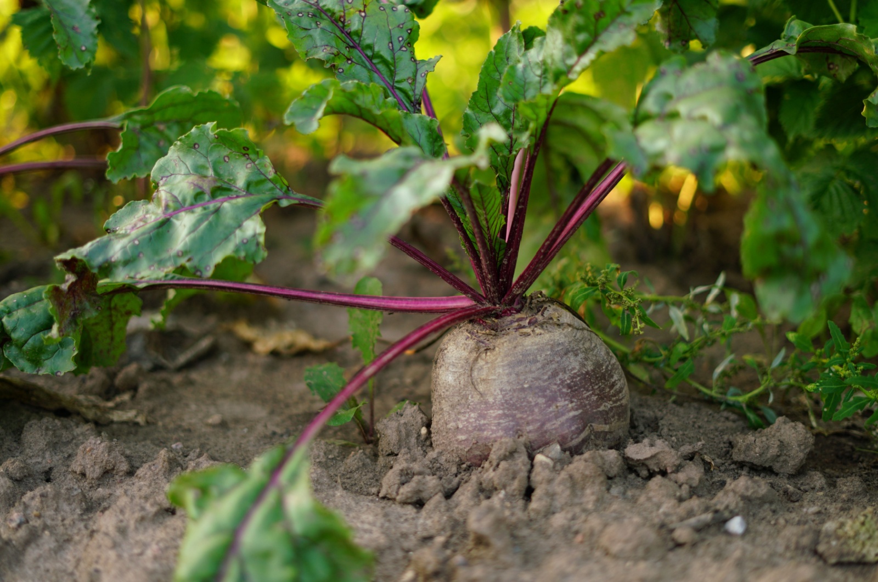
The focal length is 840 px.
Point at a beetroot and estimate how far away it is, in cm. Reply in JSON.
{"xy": [528, 383], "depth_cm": 39.8}
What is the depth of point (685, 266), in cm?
69.2
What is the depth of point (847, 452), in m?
0.447
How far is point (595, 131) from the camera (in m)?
0.575
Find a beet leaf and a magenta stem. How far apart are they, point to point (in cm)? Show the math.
Beet leaf: pixel (193, 211), depth ≈ 40.0 cm
Magenta stem: pixel (314, 296), depth ≈ 41.3 cm
Difference across the image ≈ 6.9 cm
Depth difference = 41.3 - 40.0 = 1.3 cm
Distance = √(difference across the image² + depth difference²) = √(6.9² + 1.3²) = 7.0 cm
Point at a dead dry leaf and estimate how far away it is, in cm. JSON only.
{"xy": [279, 339], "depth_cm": 58.6}
